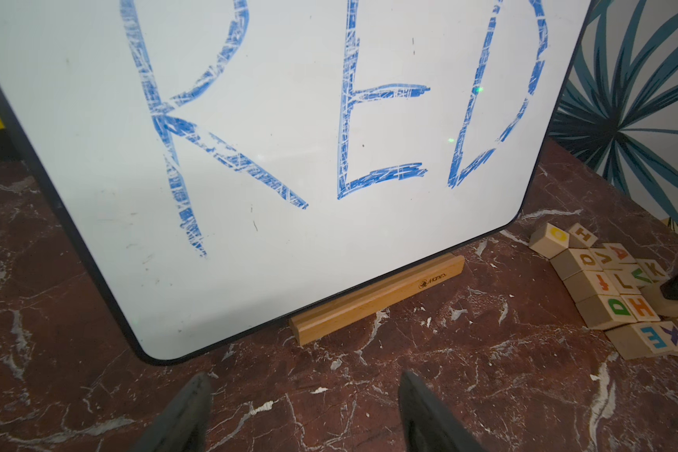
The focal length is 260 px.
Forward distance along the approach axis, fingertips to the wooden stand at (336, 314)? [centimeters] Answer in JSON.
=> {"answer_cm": 11.0}
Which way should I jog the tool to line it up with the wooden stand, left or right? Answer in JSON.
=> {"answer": "right"}
